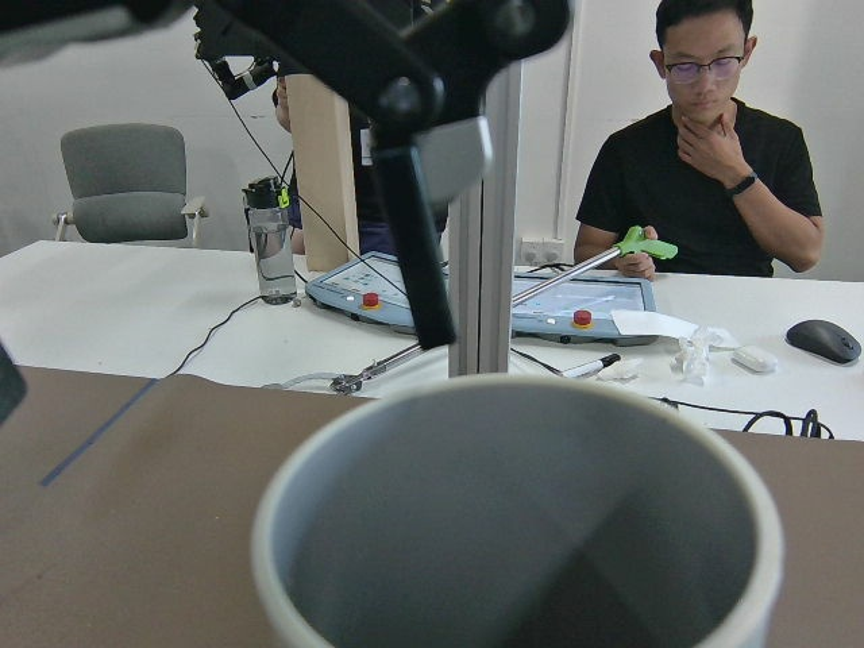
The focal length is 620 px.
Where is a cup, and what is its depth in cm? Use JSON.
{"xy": [505, 512], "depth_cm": 15.6}
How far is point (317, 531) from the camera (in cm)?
13.1
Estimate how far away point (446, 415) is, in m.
0.146
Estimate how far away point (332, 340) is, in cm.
105.4
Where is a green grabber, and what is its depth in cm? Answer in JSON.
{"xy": [346, 384], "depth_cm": 90.3}
